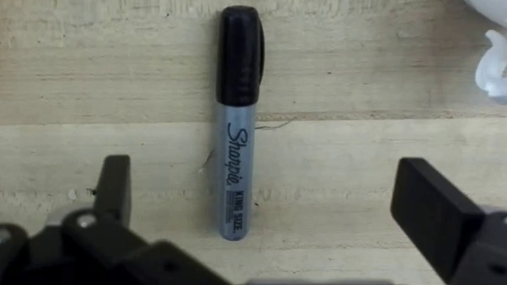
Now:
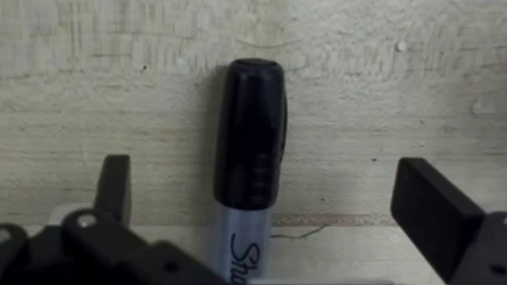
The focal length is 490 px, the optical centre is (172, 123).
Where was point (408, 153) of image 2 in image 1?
[353, 67]
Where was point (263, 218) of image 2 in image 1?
[249, 112]
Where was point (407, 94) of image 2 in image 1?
[350, 25]
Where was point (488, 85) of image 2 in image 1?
[409, 17]
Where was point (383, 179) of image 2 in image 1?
[336, 86]
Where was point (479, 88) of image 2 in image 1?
[403, 19]
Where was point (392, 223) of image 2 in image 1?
[344, 117]
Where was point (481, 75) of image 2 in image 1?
[403, 9]
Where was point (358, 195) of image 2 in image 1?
[319, 97]
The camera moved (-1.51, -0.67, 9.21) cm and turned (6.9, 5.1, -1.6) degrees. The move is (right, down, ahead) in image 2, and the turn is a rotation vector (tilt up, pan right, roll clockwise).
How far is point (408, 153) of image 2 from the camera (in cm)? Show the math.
Same point in image 1: (353, 67)
Lens distortion: small
With the camera's turn undone = (353, 67) rotated by (-6.9, -5.1, 1.6) degrees = (305, 131)
Disparity in x = 305 - 408 = -103 px
Pixels from centre = 305 - 172 = 133 px
Depth = (focal length · move right - pixels from centre · move ahead) / disparity = (490 · (-1.51) - 133 · 9.21) / (-103) = (-739.9 - 1224.93) / (-103) = -1964.83 / (-103) = 19.1 cm
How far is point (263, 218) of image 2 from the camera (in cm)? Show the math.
Same point in image 1: (249, 112)
Lens distortion: small
With the camera's turn undone = (249, 112) rotated by (-6.9, -5.1, 1.6) degrees = (204, 173)
Disparity in x = 204 - 263 = -59 px
Pixels from centre = 204 - 172 = 32 px
Depth = (focal length · move right - pixels from centre · move ahead) / disparity = (490 · (-1.51) - 32 · 9.21) / (-59) = (-739.9 - 294.72) / (-59) = -1034.62 / (-59) = 17.5 cm
